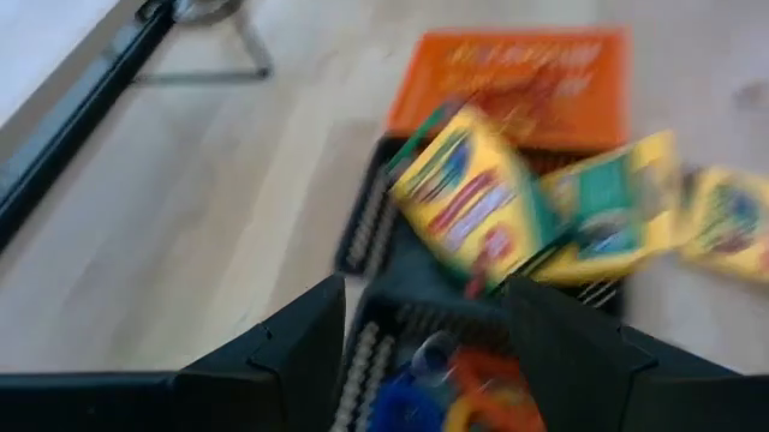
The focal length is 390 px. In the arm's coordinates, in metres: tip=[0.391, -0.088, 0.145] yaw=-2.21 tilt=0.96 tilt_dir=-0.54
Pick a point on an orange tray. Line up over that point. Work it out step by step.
Orange tray: pixel (469, 61)
Where the gripper would land: (440, 387)
Error right in the image ≈ 0.045 m
Error up in the image ≈ 0.249 m
Image right, in the arm's axes = (cos(yaw), sin(yaw)) = (cos(-2.21), sin(-2.21)) = (-0.597, -0.803)
Image up, in the arm's axes = (-sin(yaw), cos(yaw)) = (0.803, -0.597)
Move = error right × image right + error up × image up = 0.045 × (-0.597, -0.803) + 0.249 × (0.803, -0.597) = (0.173, -0.185) m
New position = tip + move = (0.391, -0.088) + (0.173, -0.185) = (0.564, -0.273) m
Distance to move = √(0.173² + (-0.185)²) = 0.253 m
Lined up before the move (within 0.02 m)? 0.253 ≥ 0.02, so no
